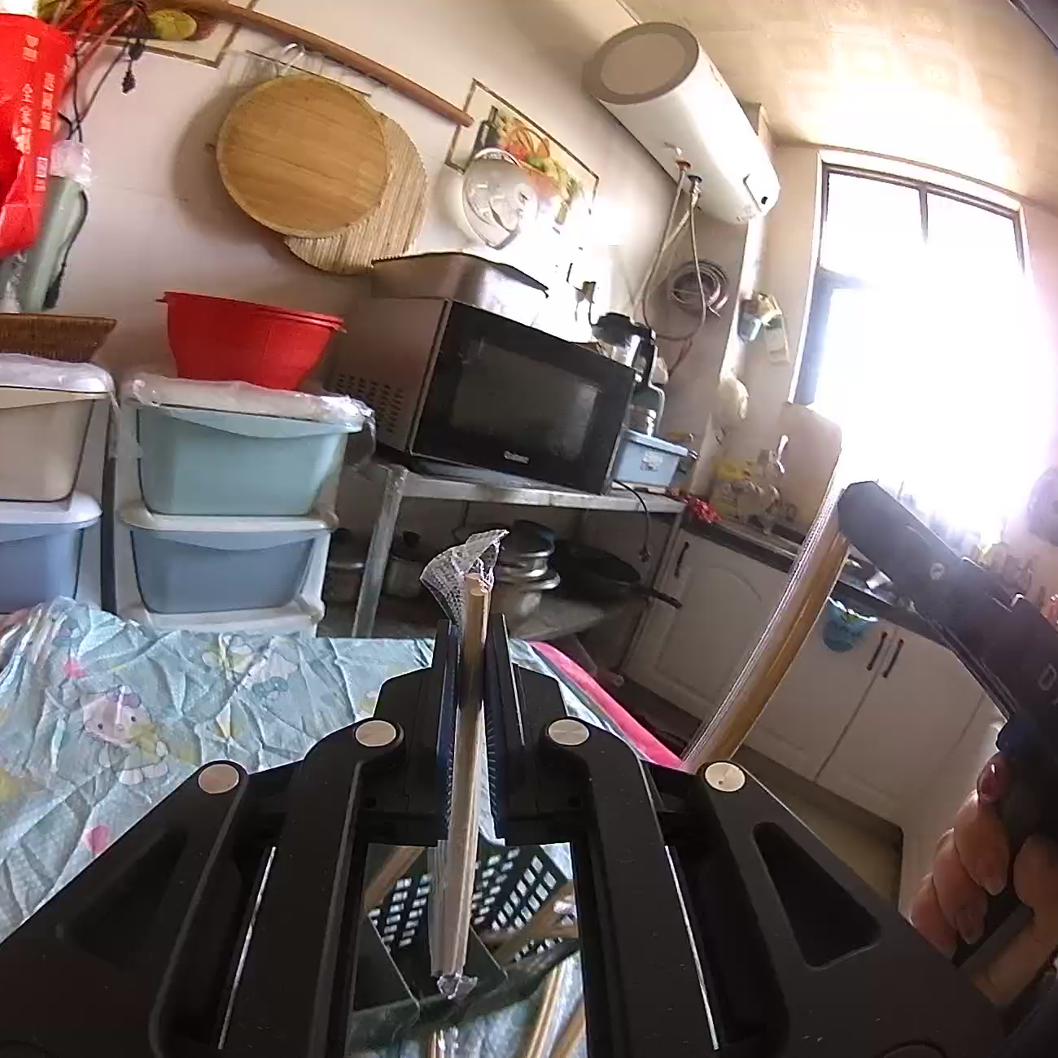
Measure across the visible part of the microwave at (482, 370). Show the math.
Actual size ~ 25.5 cm
Opposite edges: (457, 465), (497, 315)
Size in pixels = sqrt((497 - 457)**2 + (465 - 315)**2) = 155 px
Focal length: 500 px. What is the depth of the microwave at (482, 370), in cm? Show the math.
Distance from the camera = focal length * actual size / size in pixels = 500 * 25.5 / 155 = 82.3 cm
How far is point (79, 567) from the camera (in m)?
0.559
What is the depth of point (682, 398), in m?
1.782
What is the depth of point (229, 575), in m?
0.665
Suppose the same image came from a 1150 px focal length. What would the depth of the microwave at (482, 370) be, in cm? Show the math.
Distance from the camera = focal length * actual size / size in pixels = 1150 * 25.5 / 155 = 189.2 cm
